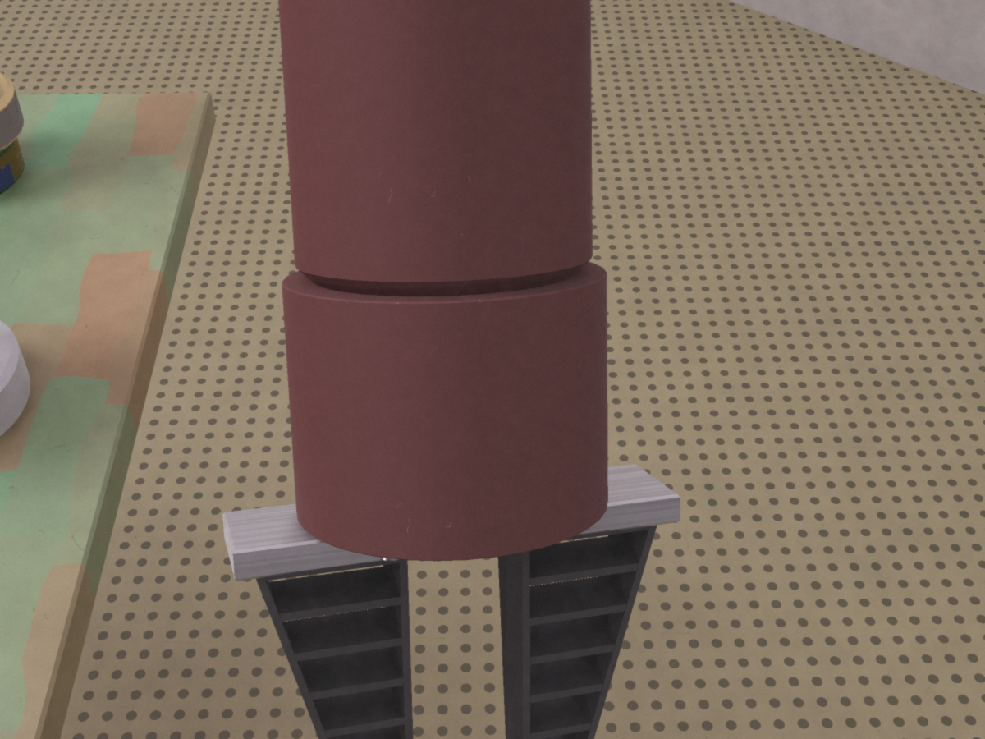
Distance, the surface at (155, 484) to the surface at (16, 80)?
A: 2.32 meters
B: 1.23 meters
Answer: B
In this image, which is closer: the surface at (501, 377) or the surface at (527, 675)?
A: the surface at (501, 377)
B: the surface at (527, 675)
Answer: A
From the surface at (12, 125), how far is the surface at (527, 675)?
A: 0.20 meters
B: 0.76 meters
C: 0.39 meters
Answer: B
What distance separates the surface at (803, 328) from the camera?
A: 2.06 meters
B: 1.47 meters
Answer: A
